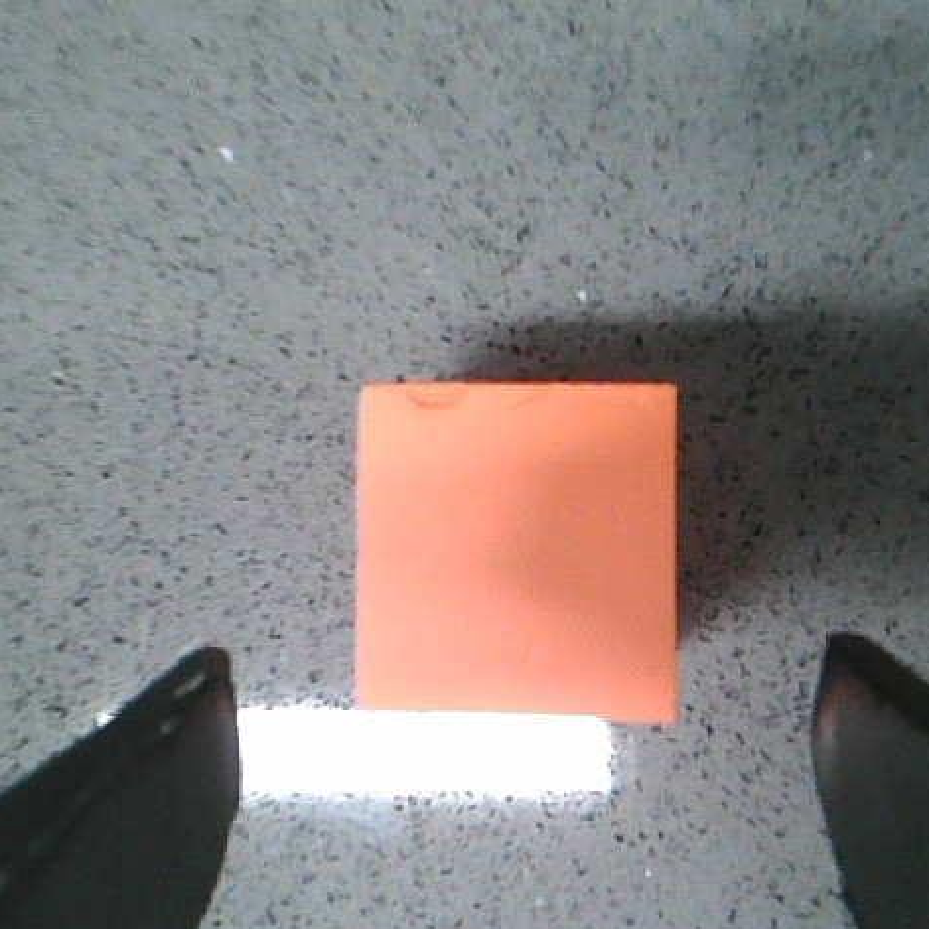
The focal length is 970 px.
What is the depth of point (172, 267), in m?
0.251
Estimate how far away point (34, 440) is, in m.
0.254
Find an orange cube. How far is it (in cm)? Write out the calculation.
Position in the image: (517, 501)
Opposite edges: (516, 383), (516, 711)
Size in the image = 711 - 383 = 328 px
Physical size: about 6.0 cm
Depth = focal length * physical size / size in the image = 970 * 6.0 / 328 = 17.7 cm
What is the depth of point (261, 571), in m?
0.247
